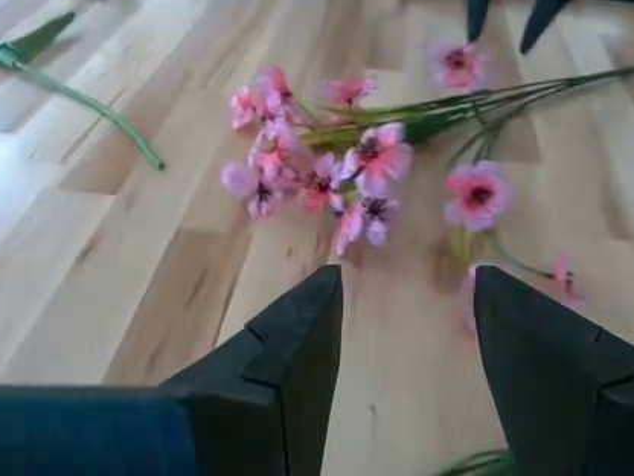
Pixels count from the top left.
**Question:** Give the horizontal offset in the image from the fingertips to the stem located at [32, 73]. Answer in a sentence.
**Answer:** Compared with the fingertips, the stem located at [32, 73] sits off to the side by 269 mm to the left.

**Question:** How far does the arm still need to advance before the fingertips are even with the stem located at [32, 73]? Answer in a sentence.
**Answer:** Moving straight along its axis, the tool tip reaches the level of the stem located at [32, 73] after 289 mm.

